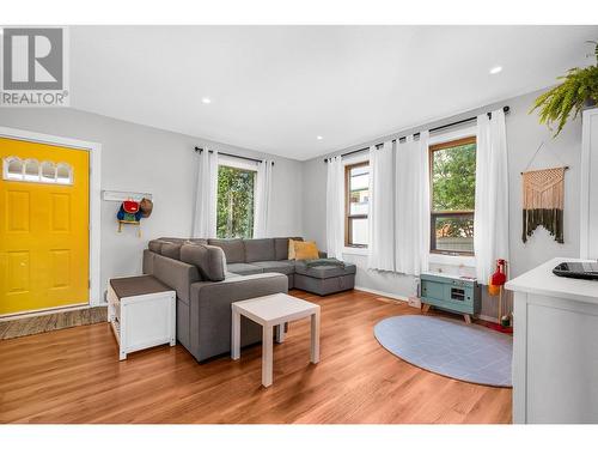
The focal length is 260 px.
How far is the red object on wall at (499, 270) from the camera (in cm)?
285.0
